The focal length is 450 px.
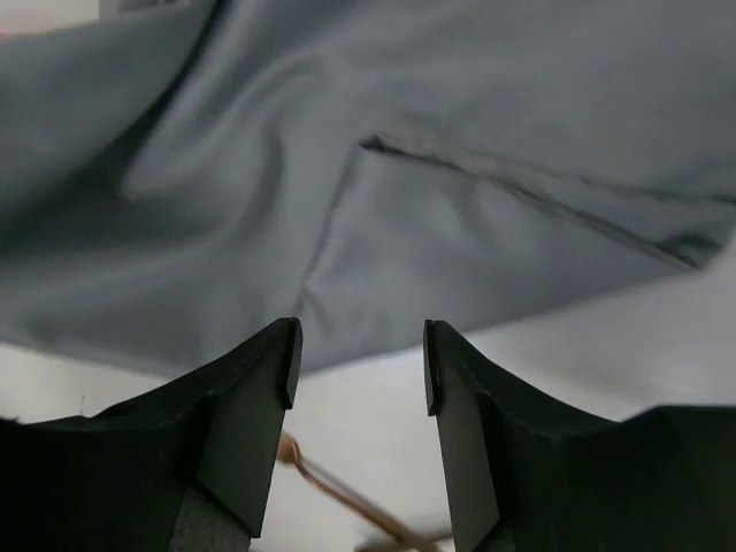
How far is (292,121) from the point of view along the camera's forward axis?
0.257 meters

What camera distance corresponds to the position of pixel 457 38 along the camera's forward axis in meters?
0.217

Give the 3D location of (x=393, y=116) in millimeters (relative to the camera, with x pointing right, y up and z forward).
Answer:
(8, 82, 237)

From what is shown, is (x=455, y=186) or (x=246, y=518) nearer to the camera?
(x=246, y=518)

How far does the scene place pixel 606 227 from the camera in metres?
0.218

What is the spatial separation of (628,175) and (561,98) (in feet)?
0.156

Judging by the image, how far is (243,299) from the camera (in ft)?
0.989

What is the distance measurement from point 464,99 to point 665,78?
0.087 m

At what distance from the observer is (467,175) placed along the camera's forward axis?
0.762 feet

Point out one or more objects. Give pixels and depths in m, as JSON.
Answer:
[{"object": "cloth", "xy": [403, 173], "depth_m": 0.243}]

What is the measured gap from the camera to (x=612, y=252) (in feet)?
0.722

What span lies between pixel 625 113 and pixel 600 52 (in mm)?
29

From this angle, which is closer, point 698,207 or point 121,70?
point 698,207

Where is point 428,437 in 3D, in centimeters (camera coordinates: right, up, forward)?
(3.2, -10.5, 28.8)

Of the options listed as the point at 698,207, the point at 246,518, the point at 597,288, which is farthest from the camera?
the point at 597,288

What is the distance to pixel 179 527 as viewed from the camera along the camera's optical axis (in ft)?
0.232

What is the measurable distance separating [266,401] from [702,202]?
8.10 inches

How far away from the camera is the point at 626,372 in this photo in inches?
9.16
